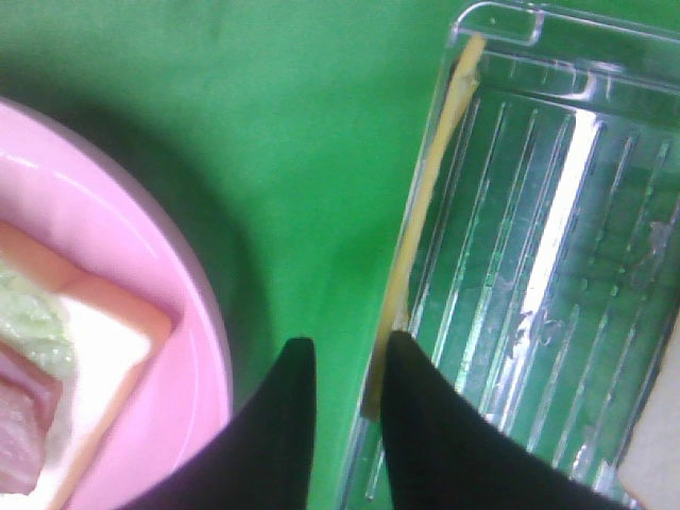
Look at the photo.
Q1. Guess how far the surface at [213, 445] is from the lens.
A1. 0.077 m or so.

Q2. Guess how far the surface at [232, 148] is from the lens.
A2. 0.194 m or so.

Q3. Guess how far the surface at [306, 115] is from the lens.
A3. 0.190 m or so.

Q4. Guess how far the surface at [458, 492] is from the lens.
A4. 0.063 m or so.

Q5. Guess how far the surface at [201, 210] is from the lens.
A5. 0.199 m or so.

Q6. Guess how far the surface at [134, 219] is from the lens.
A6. 0.191 m or so.

